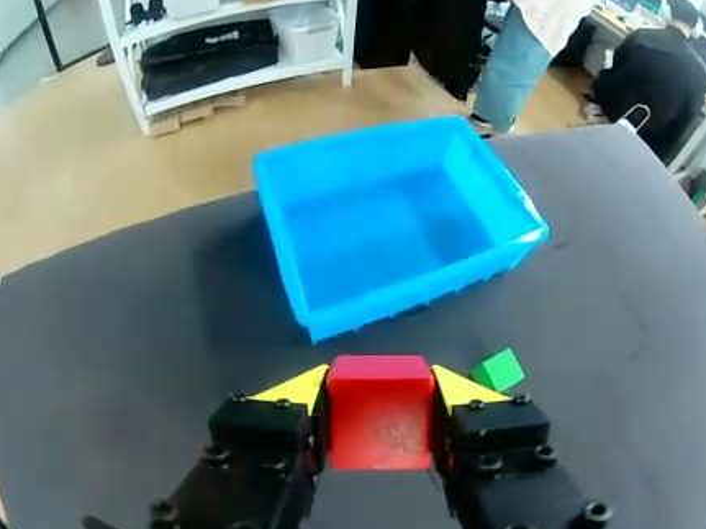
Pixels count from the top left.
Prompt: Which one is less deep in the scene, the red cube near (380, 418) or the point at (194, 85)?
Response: The red cube near (380, 418).

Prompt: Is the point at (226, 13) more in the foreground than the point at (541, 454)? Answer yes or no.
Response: No.

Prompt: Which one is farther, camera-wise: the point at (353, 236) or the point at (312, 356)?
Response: The point at (353, 236).

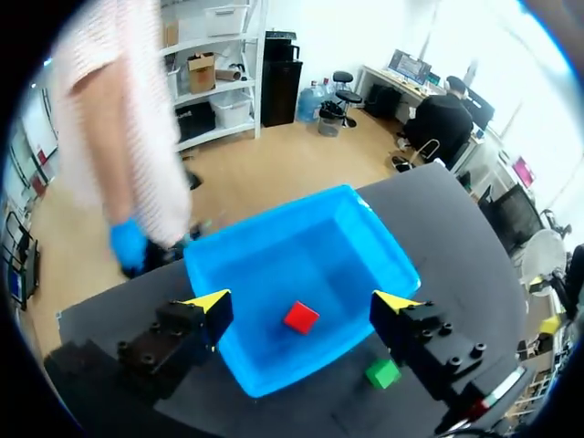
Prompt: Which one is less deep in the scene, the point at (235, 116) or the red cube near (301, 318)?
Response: The red cube near (301, 318).

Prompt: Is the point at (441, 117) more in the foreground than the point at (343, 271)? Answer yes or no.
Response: No.

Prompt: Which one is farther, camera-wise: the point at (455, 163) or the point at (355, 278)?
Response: The point at (455, 163).

